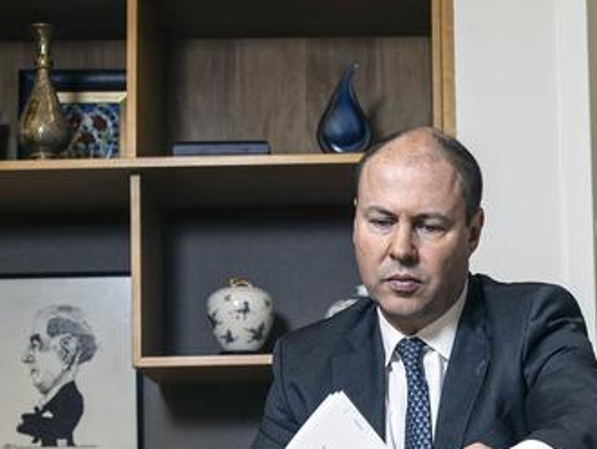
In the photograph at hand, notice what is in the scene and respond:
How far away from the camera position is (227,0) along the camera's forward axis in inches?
131

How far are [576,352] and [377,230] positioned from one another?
38 centimetres

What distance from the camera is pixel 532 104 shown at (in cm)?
320

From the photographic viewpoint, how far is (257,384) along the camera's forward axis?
134 inches

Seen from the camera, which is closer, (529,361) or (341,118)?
(529,361)

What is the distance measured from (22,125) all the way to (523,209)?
1.03m

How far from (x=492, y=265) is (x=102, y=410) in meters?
0.93

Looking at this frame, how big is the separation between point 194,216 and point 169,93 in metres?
0.28

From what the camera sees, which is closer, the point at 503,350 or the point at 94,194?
the point at 503,350

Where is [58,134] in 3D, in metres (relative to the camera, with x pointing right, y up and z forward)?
(-0.48, 0.18, 3.22)

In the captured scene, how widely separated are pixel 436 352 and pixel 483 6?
97cm

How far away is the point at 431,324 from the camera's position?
252cm

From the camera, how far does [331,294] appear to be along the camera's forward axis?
344cm

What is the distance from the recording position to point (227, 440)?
134 inches

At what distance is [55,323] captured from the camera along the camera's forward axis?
11.4 ft

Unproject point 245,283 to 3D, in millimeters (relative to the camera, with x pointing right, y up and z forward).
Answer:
(-110, -121, 3260)

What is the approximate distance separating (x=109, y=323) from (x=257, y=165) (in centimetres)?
62

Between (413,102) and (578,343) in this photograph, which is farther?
(413,102)

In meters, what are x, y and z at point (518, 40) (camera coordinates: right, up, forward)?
(0.45, 0.38, 3.21)

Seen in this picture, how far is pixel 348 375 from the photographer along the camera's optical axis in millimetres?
2448

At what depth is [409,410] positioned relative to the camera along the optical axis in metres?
2.41
